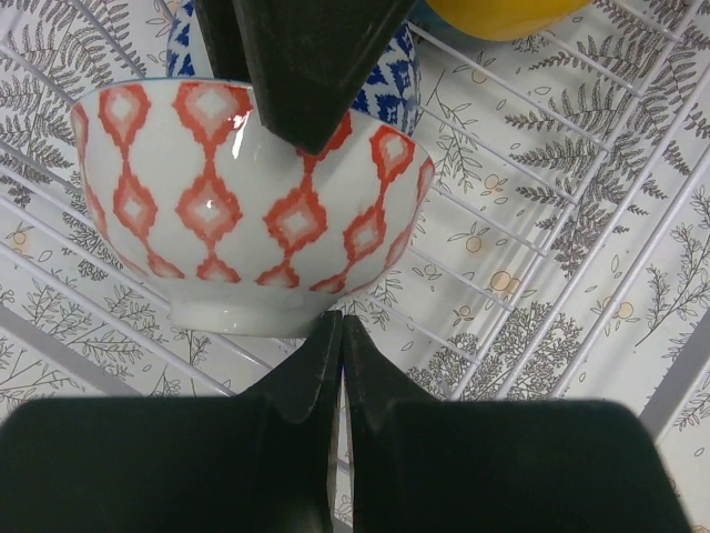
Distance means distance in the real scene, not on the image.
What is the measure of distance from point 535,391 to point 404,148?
175 millimetres

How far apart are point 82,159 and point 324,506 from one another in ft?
0.345

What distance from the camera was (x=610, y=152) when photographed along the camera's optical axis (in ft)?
0.738

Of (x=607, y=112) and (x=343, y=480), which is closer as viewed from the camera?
(x=343, y=480)

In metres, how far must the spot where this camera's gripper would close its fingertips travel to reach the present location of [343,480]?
0.054

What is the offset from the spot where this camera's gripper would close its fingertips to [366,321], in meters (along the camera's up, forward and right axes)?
(-0.009, 0.084, 0.012)

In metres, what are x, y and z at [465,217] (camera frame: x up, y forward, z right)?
(0.028, 0.229, 0.063)

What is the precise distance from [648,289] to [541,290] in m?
0.056

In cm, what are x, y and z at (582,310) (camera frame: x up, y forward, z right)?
(-2.1, 22.9, 12.5)

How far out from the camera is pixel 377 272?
0.131m

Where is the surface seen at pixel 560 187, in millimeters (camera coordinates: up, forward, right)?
(44, 226, 112)

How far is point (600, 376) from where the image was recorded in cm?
23.0

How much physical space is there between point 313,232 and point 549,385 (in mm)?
184

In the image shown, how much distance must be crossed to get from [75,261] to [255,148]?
19.4 centimetres

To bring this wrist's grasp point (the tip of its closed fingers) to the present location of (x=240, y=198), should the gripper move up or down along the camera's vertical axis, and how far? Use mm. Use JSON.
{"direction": "up", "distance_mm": 35}

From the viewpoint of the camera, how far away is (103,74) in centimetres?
23.4

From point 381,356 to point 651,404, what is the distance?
0.677 feet

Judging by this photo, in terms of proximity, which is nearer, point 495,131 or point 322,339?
point 322,339

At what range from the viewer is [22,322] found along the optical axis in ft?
0.792

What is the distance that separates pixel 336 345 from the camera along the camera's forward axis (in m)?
0.113

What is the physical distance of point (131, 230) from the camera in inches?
4.29

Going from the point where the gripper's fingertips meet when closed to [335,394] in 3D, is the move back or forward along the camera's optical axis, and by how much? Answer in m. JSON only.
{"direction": "back", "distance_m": 0.056}

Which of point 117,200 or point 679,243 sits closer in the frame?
point 117,200

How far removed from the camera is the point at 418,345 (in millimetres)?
233

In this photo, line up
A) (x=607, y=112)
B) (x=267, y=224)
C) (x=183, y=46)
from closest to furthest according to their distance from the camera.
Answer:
(x=267, y=224) < (x=183, y=46) < (x=607, y=112)

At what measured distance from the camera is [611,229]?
0.737ft

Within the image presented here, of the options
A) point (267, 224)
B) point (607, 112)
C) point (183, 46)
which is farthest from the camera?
point (607, 112)
